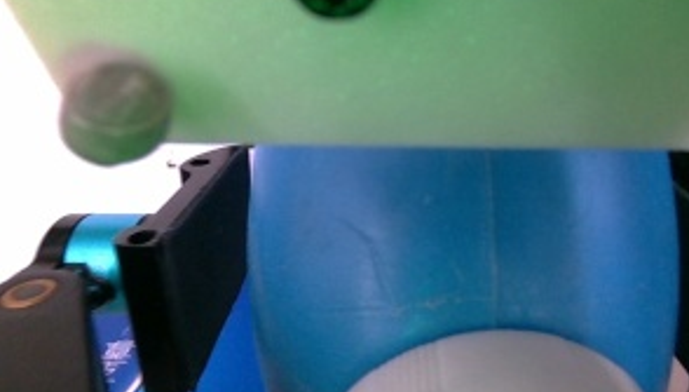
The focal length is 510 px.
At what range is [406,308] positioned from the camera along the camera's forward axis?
0.199ft

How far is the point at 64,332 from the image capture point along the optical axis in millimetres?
63

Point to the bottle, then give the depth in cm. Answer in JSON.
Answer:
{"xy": [460, 266], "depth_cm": 6.0}

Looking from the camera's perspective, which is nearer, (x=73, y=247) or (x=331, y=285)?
(x=331, y=285)

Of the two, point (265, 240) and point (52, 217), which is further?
point (52, 217)

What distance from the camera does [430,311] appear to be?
6.0 centimetres

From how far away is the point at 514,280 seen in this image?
60 mm

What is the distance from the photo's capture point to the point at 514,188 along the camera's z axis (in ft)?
0.20

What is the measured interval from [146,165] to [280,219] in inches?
12.80

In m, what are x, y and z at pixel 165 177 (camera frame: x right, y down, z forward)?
(-0.125, -0.014, 0.368)

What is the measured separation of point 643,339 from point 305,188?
0.157ft

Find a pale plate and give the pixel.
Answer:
(448, 5)

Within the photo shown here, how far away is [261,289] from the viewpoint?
2.76 inches

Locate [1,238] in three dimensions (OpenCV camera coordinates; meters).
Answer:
(-0.253, 0.031, 0.396)

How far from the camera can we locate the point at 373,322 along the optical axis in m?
0.06

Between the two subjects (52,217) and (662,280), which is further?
(52,217)

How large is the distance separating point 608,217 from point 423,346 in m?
0.03

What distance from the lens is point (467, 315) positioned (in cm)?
6.0
